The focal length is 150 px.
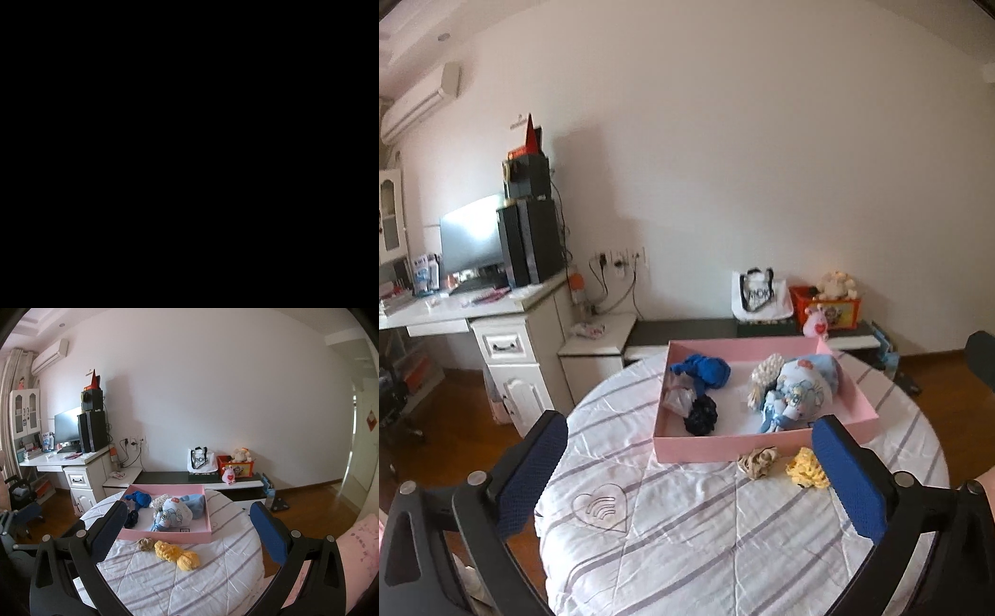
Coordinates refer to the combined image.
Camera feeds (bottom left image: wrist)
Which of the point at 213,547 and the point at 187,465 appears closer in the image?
the point at 213,547

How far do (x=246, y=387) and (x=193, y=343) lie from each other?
2.451 feet

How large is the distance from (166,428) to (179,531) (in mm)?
1248

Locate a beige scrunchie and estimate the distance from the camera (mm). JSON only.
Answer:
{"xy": [145, 544], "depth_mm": 305}

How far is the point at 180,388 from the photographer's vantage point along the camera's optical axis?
1364mm

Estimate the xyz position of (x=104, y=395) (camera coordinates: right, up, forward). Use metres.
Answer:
(-0.959, 0.750, 1.356)

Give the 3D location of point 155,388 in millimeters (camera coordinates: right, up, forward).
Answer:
(-344, 756, 1357)

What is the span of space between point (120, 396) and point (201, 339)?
3.603 feet

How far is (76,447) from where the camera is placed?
136.4cm

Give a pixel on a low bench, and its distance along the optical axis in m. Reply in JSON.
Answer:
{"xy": [162, 478], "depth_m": 1.484}

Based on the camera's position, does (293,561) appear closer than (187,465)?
Yes

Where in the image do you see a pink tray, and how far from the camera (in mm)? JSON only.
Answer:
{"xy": [166, 536], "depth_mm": 330}

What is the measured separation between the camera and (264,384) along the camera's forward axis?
1.33 metres

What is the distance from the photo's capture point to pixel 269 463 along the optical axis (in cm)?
163.1

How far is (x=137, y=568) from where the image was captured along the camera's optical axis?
0.26 m

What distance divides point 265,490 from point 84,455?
182.2 cm

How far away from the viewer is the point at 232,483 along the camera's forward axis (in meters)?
1.33

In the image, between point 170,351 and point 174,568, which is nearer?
point 174,568

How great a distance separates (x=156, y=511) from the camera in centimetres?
39.3

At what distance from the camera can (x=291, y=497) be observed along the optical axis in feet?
5.58
